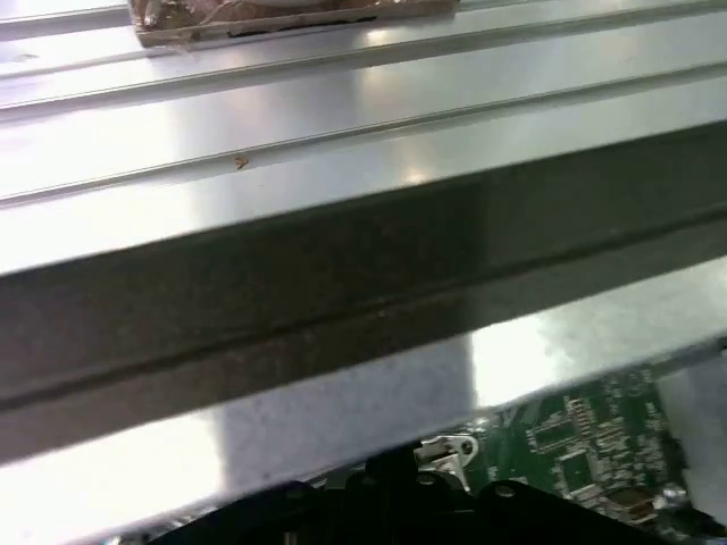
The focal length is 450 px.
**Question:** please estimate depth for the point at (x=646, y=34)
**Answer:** 25.5 centimetres.

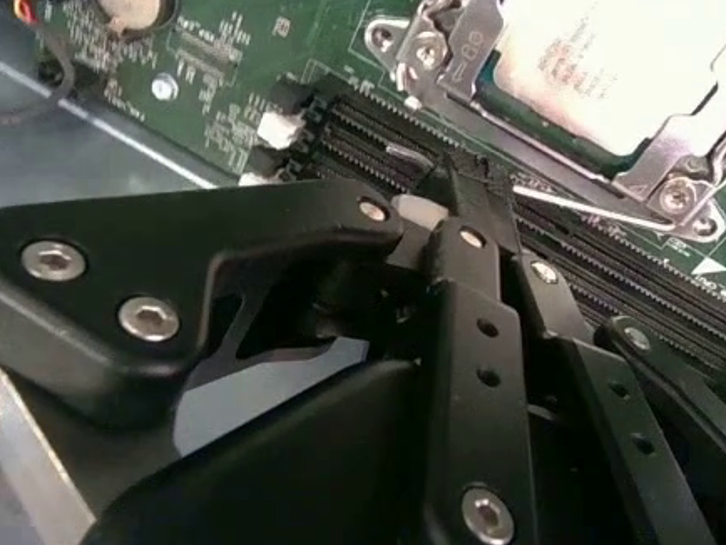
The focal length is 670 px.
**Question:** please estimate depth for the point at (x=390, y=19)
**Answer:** 15.9 centimetres.

